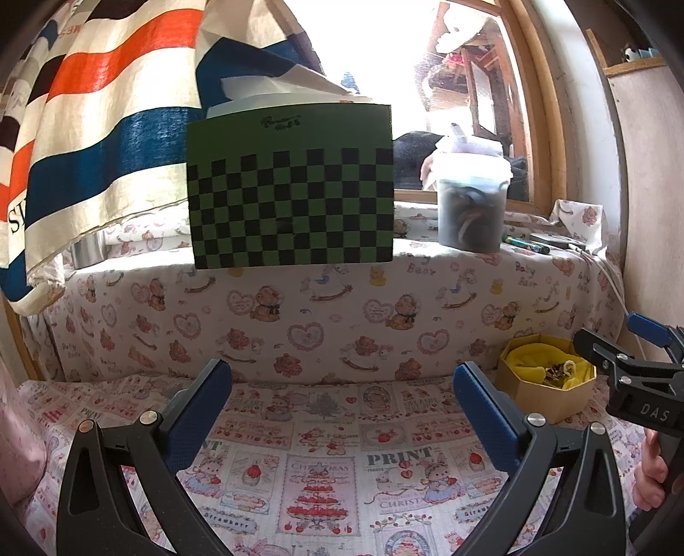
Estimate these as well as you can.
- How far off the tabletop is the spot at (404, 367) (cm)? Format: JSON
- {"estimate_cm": 1.7}
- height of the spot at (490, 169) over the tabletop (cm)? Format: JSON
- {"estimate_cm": 22.8}
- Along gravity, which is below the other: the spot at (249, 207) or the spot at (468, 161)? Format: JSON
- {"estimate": "spot at (249, 207)"}
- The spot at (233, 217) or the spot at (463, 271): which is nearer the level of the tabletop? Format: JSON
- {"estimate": "spot at (463, 271)"}
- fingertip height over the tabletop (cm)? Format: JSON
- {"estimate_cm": 11.0}
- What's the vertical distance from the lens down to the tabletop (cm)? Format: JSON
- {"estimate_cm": 18.2}
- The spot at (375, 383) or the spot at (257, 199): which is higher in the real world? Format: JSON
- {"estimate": "spot at (257, 199)"}
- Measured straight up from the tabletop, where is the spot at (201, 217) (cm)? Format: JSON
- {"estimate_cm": 17.9}
